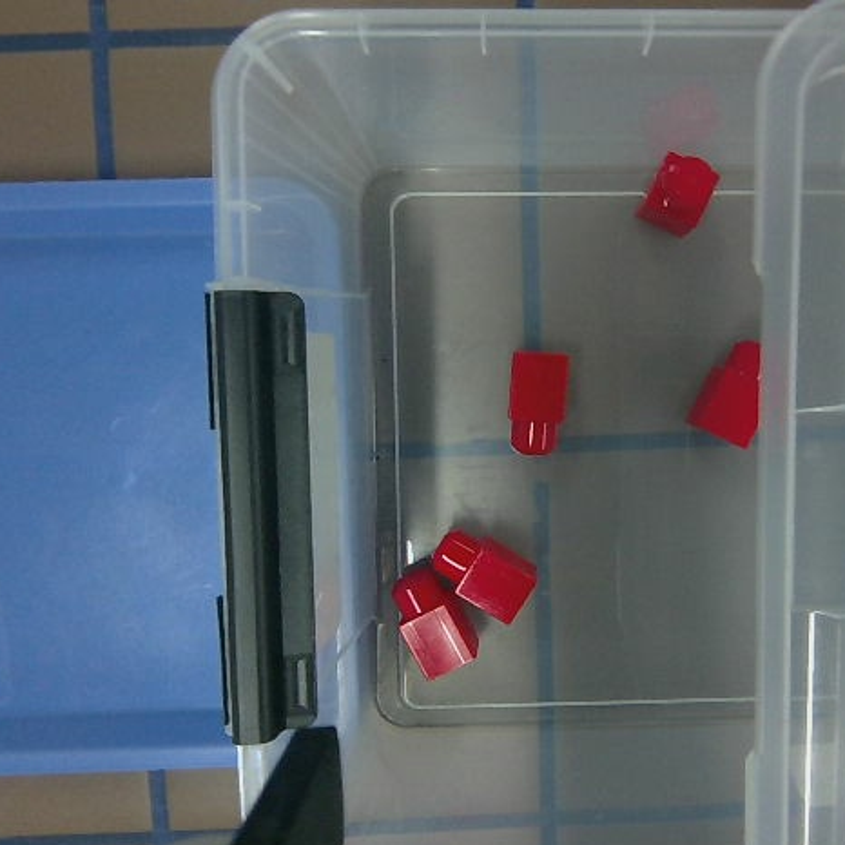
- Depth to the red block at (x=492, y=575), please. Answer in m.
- ~0.475 m.
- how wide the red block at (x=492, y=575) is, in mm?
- ~36 mm.
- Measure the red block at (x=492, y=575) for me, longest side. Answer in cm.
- ~5.9 cm.
